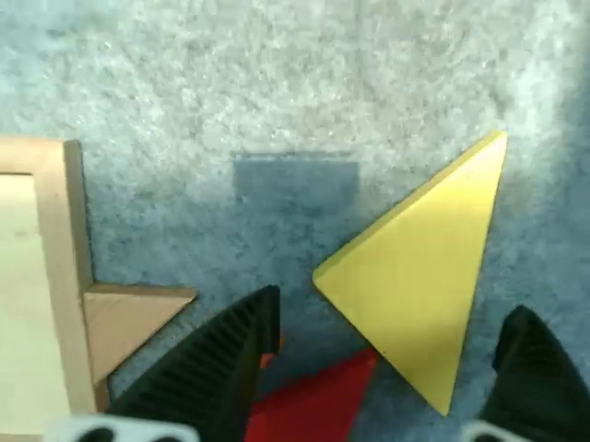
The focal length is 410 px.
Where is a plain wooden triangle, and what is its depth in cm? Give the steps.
Position in the image: (123, 313)
Edge pixels: (97, 284), (147, 339)
Apparent size = sqrt((147 - 97)^2 + (339 - 284)^2) = 74 px
Physical size: about 2.4 cm
Distance = focal length * physical size / apparent size = 410 * 2.4 / 74 = 13.3 cm
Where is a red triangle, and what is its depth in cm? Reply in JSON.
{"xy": [316, 409], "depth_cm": 13.0}
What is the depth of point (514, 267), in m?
0.130
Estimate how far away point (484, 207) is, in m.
0.119
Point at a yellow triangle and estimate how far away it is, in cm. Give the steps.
Position in the image: (402, 280)
Edge pixels: (346, 245), (477, 274)
Apparent size = sqrt((477 - 346)^2 + (274 - 245)^2) = 134 px
Physical size: about 4.0 cm
Distance = focal length * physical size / apparent size = 410 * 4.0 / 134 = 12.2 cm
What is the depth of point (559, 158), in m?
0.121
